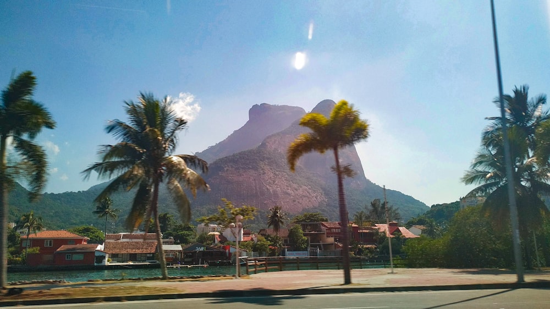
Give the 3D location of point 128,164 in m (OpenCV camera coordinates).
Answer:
(-7.44, 0.52, 18.39)

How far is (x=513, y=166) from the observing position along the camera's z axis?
24781 millimetres

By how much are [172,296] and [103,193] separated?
8.57m

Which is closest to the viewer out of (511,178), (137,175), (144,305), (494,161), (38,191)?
(144,305)

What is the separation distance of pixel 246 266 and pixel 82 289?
37.3ft

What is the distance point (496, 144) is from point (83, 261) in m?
74.1

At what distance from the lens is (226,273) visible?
5591 centimetres

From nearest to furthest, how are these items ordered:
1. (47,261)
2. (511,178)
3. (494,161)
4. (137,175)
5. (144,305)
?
(144,305)
(511,178)
(137,175)
(494,161)
(47,261)

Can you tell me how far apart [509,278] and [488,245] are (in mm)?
14478

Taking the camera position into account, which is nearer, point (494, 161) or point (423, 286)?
point (423, 286)

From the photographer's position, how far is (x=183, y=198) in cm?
1888

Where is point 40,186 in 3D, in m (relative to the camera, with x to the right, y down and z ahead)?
(-7.90, 1.09, 12.20)

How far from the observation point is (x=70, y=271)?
227 feet

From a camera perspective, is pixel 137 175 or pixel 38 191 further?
pixel 137 175

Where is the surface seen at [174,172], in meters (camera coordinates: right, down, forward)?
(-5.21, 0.93, 18.75)

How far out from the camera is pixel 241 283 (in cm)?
1485

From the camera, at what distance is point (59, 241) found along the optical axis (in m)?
75.8

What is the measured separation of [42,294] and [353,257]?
65.9 metres

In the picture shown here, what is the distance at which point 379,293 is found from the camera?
1248 centimetres

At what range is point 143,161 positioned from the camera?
60.6ft

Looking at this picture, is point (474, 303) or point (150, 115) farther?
point (150, 115)

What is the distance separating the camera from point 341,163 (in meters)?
17.1

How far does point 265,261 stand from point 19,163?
17.3 m
